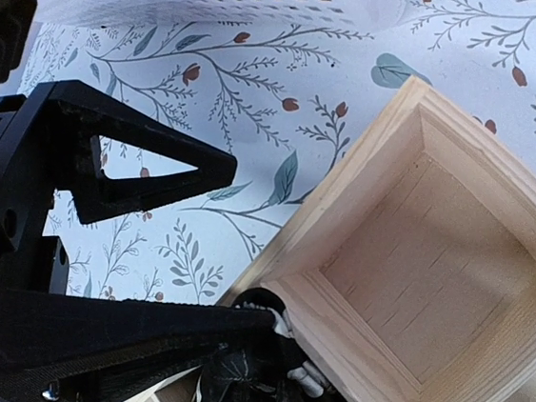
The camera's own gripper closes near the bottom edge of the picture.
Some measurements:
What lateral and vertical jog brings the TCP onto the line toward the wooden box seen at column 414, row 269 in cm?
Answer:
6.5 cm to the right; 1.7 cm up.
Teleop check — nudging the hand 6 cm forward, would it still be short of the wooden box seen at column 414, row 269? Reply YES or NO.
Answer:
NO.
